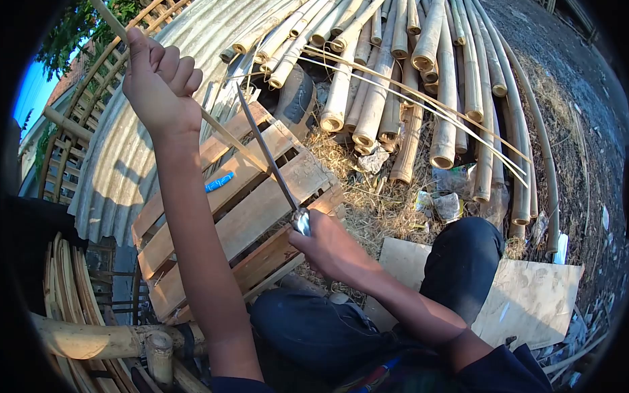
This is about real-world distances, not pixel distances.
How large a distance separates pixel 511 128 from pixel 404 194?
63.1 centimetres

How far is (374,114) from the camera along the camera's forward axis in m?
0.599

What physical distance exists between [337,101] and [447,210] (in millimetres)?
529

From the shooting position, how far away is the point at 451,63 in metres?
0.577

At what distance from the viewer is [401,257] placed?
66.3cm

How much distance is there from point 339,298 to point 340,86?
72.3 centimetres

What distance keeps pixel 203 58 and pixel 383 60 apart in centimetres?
85.9

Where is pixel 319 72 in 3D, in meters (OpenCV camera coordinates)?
(0.020, -0.689, 0.998)

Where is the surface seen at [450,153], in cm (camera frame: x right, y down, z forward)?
(38.3, -12.0, 48.5)

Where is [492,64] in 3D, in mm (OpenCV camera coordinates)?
(930, -699, 605)

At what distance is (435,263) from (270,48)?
891 mm

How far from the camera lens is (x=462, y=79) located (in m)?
0.676

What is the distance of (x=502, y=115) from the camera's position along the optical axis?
643 millimetres

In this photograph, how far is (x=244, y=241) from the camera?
0.372 metres

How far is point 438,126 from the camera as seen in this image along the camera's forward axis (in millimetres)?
526

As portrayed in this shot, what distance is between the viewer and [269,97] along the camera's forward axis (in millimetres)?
993

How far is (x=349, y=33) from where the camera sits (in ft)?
1.972

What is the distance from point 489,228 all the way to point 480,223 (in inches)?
0.98
